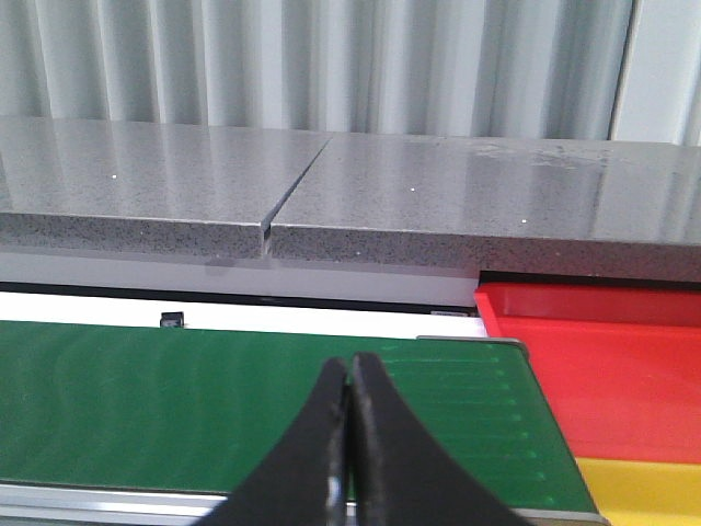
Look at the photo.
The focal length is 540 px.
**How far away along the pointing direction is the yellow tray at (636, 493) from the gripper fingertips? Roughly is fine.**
6 inches.

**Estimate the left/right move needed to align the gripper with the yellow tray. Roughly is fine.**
7 inches right.

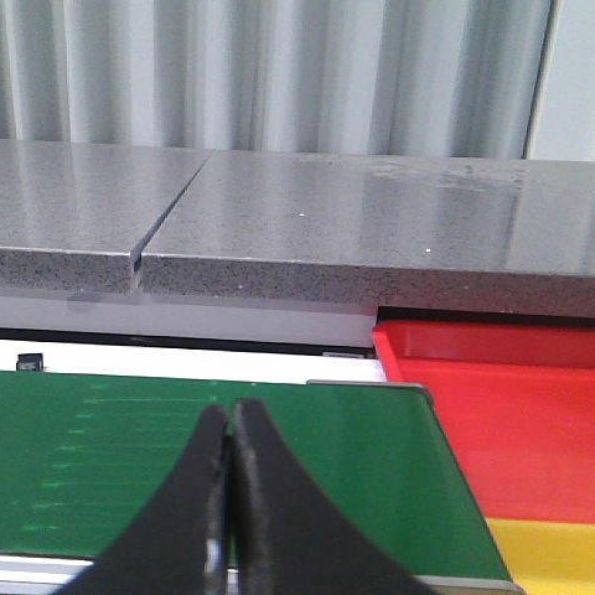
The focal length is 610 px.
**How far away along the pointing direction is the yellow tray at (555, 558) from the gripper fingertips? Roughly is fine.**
6 inches.

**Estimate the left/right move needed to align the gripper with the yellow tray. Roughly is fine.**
7 inches right.

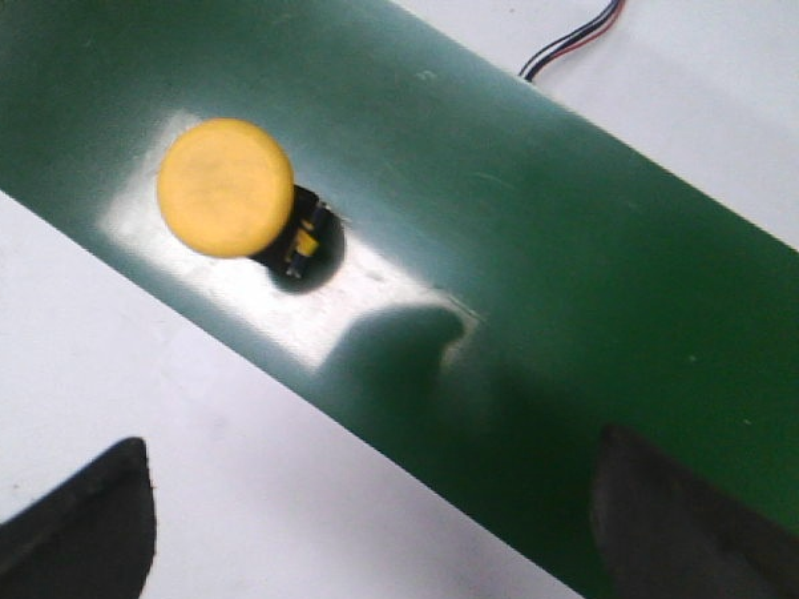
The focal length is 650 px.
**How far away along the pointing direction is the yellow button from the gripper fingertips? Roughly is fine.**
2 inches.

